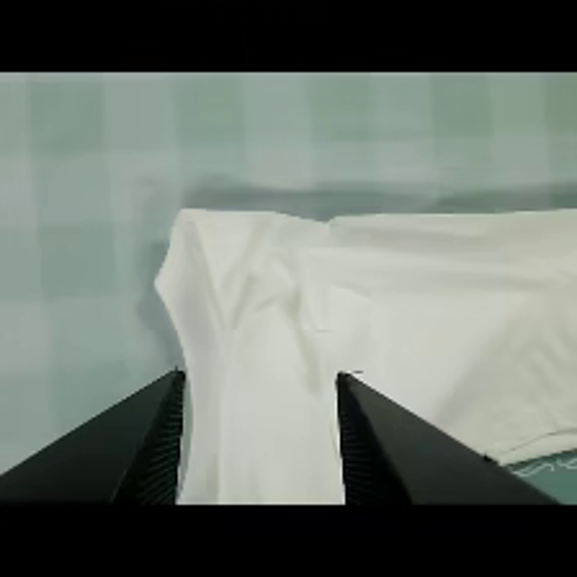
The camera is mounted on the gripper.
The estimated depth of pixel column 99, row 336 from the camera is 33.2 cm.
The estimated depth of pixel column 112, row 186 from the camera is 33.2 cm.
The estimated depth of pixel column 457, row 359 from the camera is 37.7 cm.
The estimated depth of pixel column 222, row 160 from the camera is 34.4 cm.
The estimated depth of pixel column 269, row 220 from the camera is 35.0 cm.
